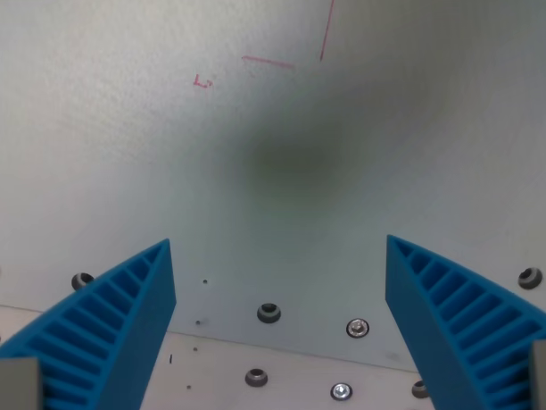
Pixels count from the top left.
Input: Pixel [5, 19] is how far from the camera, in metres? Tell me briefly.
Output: Looking through the camera, pixel [5, 19] is about 0.331 m away.
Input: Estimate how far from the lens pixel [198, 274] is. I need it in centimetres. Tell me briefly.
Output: The depth of pixel [198, 274] is 40.6 cm.
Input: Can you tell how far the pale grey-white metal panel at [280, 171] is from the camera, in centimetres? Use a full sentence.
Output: Looking through the camera, the pale grey-white metal panel at [280, 171] is about 37.2 cm away.
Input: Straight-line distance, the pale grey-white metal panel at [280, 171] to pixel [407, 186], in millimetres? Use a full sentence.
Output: Measured point to point, the pale grey-white metal panel at [280, 171] and pixel [407, 186] are 89 mm apart.
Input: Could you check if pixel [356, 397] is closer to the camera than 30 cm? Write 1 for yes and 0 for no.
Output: 0
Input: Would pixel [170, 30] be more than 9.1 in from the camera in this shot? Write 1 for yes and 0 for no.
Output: 1
